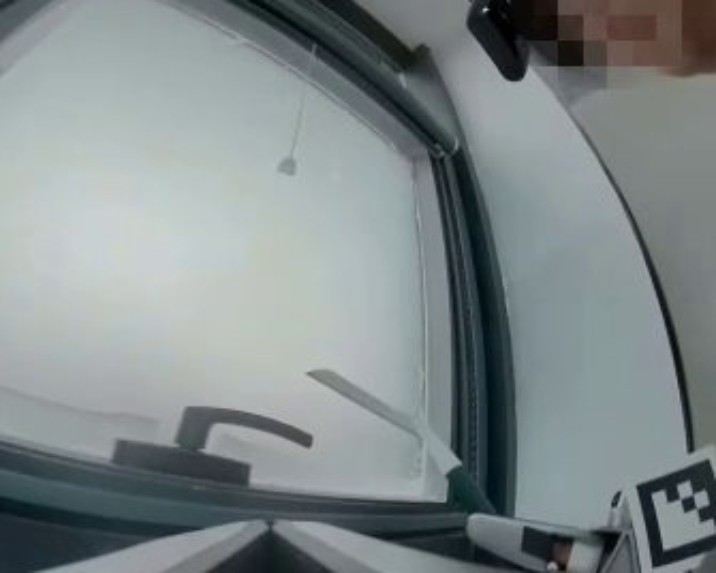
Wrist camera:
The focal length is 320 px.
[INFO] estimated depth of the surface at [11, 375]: 14.9 centimetres
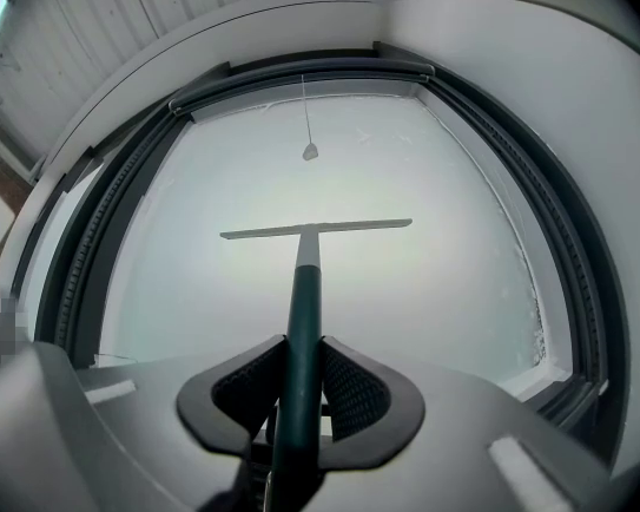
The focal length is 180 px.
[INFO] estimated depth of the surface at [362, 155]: 29.5 centimetres
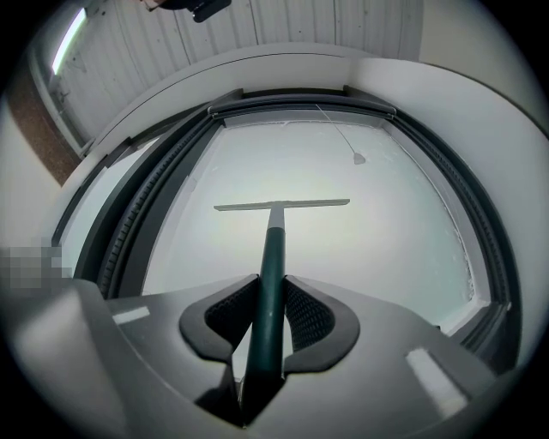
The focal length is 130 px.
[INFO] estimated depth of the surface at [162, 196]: 23.5 centimetres
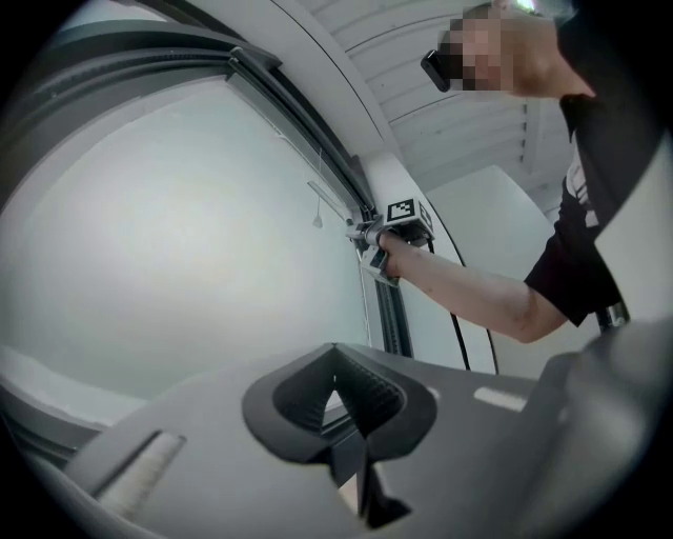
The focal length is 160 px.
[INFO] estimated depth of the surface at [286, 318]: 24.5 centimetres
